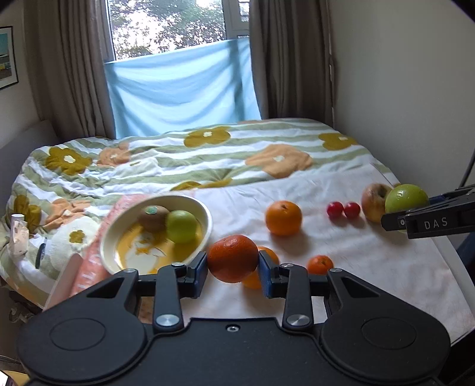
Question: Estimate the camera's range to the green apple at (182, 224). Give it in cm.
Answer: 32.6

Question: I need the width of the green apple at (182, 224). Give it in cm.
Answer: 4.8

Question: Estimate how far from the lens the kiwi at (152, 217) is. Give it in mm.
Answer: 362

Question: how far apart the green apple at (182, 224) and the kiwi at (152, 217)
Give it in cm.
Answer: 7.1

